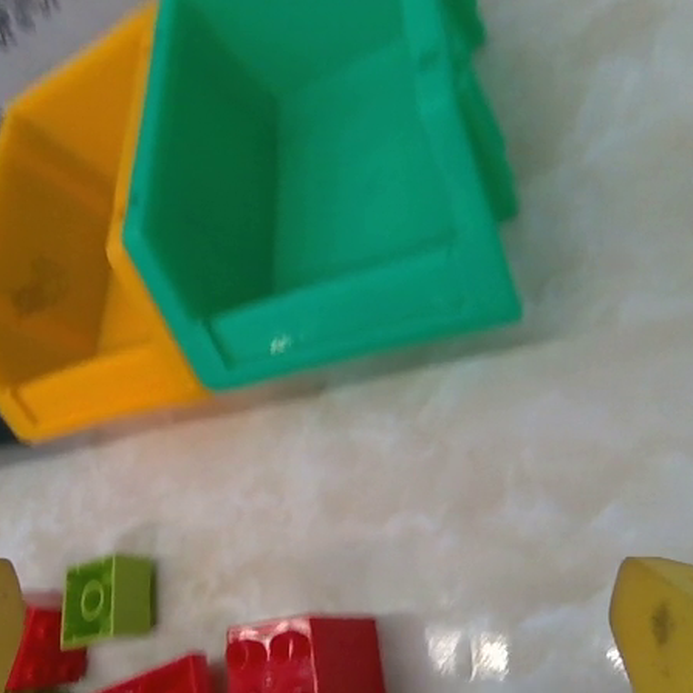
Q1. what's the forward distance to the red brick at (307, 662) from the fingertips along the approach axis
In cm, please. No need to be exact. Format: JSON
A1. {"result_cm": 5}

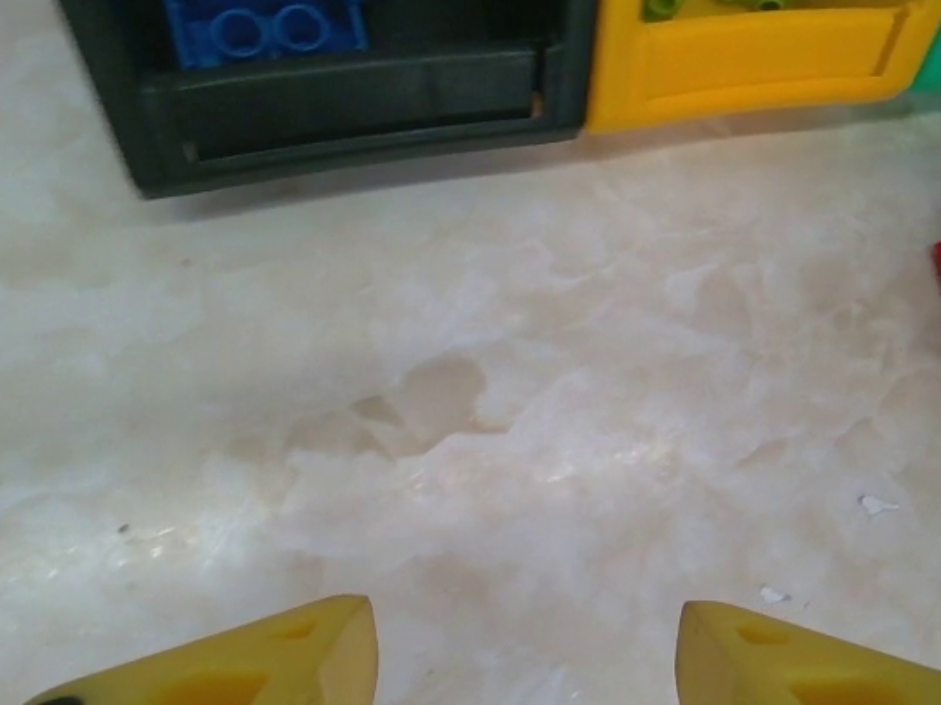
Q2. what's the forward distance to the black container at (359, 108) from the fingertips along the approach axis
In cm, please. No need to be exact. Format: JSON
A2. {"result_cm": 12}

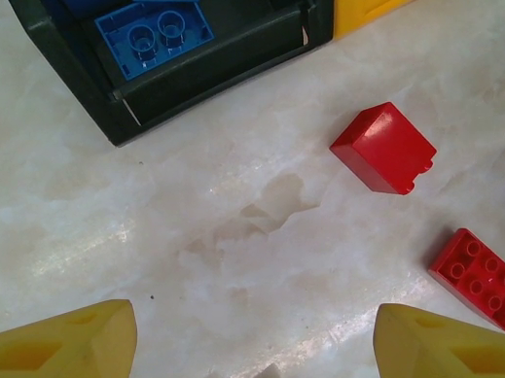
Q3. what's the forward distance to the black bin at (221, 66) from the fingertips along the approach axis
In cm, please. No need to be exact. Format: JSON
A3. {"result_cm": 11}

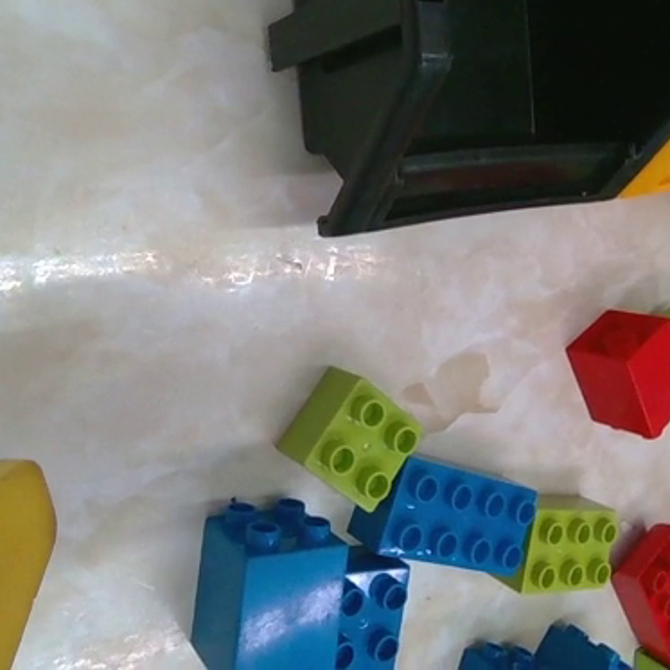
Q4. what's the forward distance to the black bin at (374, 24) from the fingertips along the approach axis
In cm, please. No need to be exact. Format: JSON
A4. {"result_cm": 10}

